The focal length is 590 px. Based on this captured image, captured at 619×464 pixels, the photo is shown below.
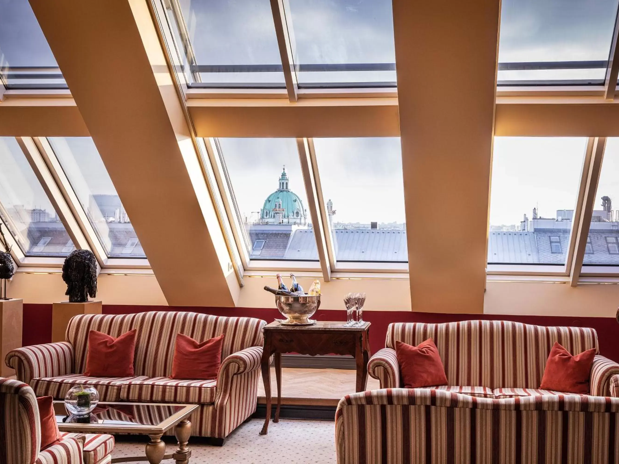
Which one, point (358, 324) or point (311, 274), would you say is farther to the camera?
point (311, 274)

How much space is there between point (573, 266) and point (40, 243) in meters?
6.13

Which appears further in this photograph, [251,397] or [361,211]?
[361,211]

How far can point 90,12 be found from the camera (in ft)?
14.5

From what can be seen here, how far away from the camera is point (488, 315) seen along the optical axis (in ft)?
20.9

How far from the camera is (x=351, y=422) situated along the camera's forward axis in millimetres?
1948

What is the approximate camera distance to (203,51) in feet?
16.7

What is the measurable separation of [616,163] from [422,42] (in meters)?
2.48

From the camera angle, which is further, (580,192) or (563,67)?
(580,192)

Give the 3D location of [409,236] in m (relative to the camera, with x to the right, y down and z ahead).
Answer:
(0.95, 0.04, 5.65)

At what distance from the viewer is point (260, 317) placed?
22.6 feet

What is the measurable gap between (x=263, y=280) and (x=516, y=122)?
11.1ft

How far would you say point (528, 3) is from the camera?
435cm

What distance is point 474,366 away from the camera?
170 inches

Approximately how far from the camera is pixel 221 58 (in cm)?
512

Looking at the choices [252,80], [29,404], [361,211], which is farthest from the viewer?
[361,211]

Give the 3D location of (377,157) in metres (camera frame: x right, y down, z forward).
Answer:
(0.66, -0.73, 5.80)

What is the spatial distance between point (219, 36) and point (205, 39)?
0.12 m

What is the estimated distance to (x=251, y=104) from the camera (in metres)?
5.14

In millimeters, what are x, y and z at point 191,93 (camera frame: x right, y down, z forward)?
(-1043, -1225, 5259)

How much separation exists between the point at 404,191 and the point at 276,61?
159 centimetres

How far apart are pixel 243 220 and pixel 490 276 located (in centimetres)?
278

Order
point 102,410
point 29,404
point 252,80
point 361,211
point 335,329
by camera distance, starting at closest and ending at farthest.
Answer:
point 29,404 < point 102,410 < point 335,329 < point 252,80 < point 361,211
